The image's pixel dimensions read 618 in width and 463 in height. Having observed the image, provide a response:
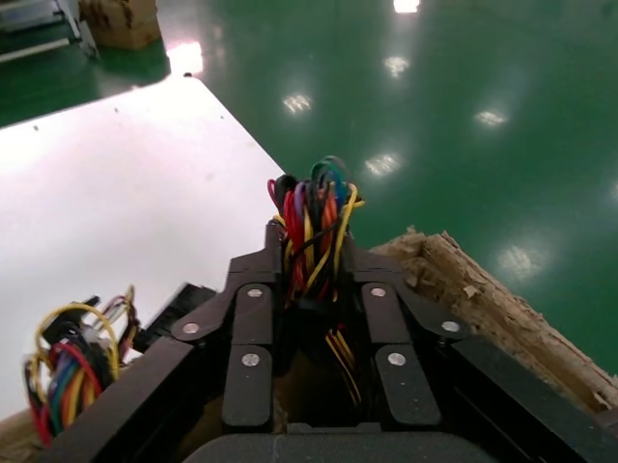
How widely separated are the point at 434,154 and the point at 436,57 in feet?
2.766

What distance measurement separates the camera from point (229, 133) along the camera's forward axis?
0.726 metres

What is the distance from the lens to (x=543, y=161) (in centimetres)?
168.2

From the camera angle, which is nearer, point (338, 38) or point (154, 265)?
point (154, 265)

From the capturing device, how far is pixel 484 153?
1.719 metres

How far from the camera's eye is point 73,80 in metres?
2.179

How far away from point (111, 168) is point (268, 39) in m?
2.084

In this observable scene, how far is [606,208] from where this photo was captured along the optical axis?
1.512m

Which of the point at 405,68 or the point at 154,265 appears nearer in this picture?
the point at 154,265

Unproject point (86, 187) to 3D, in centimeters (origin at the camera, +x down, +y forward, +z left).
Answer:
(-6.9, 63.2, 34.8)

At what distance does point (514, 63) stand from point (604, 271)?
1312 millimetres

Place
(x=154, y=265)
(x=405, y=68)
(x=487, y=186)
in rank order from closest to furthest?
1. (x=154, y=265)
2. (x=487, y=186)
3. (x=405, y=68)

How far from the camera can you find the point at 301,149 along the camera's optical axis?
5.764 feet

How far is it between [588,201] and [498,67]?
97.5 centimetres

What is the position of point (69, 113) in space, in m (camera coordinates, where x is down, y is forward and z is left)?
(-0.227, 0.775, 0.461)

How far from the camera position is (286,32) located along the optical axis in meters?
2.537

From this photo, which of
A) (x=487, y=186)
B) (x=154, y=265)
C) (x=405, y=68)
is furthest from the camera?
(x=405, y=68)

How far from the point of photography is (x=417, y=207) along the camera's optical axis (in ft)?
5.006

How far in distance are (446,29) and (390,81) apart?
70.4cm

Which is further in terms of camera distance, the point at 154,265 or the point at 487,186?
the point at 487,186

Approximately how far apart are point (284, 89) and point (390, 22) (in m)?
0.981

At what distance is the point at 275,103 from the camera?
6.553 ft

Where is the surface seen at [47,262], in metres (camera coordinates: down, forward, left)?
(0.042, 0.533, 0.347)
